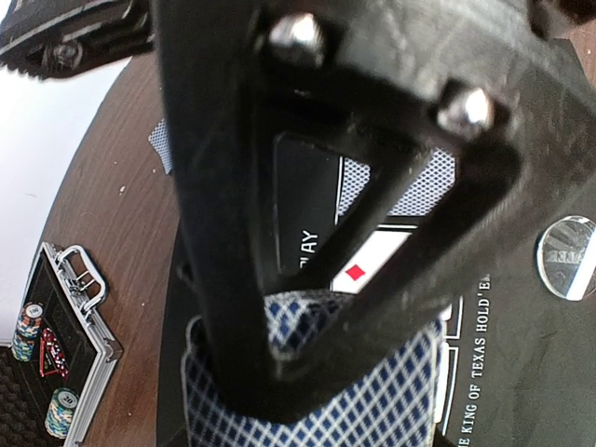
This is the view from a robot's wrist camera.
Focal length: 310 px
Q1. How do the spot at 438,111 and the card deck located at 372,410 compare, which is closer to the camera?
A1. The spot at 438,111 sits closer.

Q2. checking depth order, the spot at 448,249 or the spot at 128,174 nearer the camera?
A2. That's the spot at 448,249.

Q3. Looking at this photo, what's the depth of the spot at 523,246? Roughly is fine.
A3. Maybe 0.19 metres.

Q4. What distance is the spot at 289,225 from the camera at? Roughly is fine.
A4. I'd estimate 0.24 metres.

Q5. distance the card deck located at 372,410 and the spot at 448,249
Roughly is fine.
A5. 0.04 metres

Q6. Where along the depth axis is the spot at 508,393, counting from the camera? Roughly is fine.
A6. Estimated at 0.17 metres.

